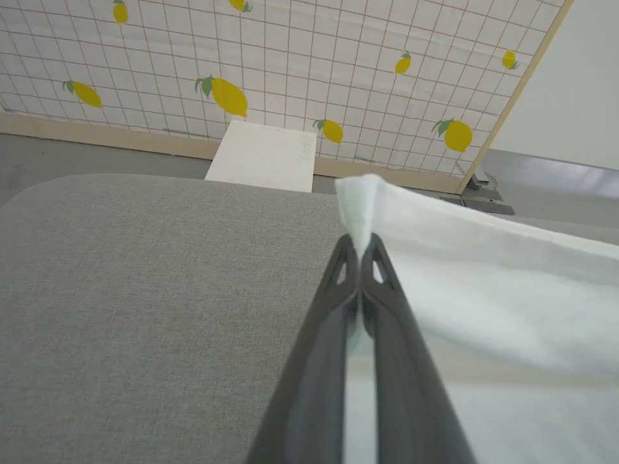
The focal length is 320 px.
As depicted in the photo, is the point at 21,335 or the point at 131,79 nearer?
the point at 21,335

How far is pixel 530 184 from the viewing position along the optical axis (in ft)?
3.517

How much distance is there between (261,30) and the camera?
67.6 cm

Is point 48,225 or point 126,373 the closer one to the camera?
point 126,373

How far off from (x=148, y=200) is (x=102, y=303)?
0.125 metres

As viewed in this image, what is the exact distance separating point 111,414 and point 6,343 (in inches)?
3.98

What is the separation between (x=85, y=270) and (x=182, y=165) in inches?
28.01

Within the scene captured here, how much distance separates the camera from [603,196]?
108.1 cm

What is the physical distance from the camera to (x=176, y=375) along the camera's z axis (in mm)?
237

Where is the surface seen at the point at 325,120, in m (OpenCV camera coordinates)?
(0.043, -0.295, 0.825)

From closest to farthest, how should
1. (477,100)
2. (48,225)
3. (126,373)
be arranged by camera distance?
(126,373)
(48,225)
(477,100)

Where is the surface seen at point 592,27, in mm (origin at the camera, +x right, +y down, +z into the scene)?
(767, -559, 732)

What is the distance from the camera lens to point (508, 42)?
0.635 m

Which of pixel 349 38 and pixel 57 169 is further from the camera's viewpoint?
pixel 57 169

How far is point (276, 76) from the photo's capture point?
29.55 inches

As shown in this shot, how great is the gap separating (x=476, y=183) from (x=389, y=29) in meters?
0.545

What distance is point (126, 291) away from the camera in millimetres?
280

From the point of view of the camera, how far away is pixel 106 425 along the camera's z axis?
8.50 inches

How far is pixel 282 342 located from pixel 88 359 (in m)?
0.137

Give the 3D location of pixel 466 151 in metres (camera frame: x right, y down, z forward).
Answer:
(0.449, -0.232, 0.859)

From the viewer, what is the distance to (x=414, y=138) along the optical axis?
843mm

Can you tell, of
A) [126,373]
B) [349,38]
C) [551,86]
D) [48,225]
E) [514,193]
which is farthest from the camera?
[514,193]

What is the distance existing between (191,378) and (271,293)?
8.6 centimetres
